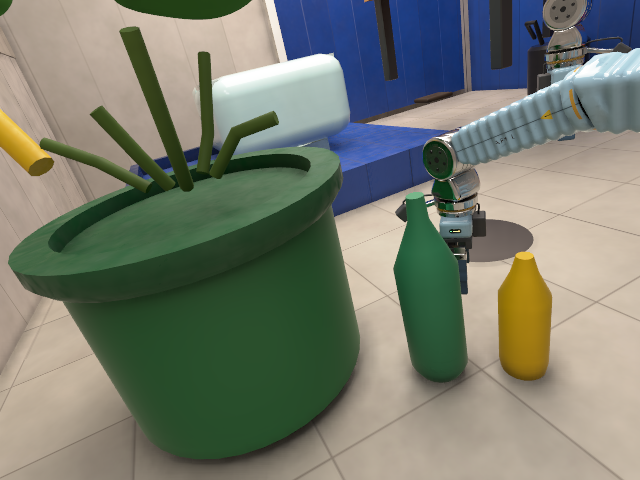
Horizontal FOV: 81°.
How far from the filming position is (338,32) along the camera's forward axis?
2.85 meters

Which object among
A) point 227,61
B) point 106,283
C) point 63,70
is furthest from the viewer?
point 227,61

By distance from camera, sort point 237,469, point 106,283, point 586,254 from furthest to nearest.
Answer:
1. point 586,254
2. point 237,469
3. point 106,283

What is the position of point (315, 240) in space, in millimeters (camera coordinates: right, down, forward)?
(-7, 1, 568)

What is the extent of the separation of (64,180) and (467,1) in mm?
3445

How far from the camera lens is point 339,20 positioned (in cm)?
282.1

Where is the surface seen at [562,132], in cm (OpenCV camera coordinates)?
(27.2, -12.1, 42.0)

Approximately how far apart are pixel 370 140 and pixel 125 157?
5.779 ft

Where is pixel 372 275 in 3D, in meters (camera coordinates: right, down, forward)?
(0.143, 0.097, 1.018)

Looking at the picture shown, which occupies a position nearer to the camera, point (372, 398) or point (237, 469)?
point (237, 469)

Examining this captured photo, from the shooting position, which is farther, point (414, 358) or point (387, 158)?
point (387, 158)

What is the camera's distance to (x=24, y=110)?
2002 mm

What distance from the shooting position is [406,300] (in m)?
0.59

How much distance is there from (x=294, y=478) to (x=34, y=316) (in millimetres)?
1147

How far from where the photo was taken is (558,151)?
1569 millimetres

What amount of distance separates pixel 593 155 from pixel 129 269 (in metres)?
1.67

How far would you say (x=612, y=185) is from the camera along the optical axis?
118.5 centimetres

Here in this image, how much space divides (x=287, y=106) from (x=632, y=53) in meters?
1.35

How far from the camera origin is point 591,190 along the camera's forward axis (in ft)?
3.89

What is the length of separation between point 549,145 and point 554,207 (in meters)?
0.69

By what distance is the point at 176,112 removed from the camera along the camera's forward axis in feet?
8.59

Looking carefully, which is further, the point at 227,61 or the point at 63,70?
the point at 227,61

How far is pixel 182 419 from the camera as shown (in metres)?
0.56
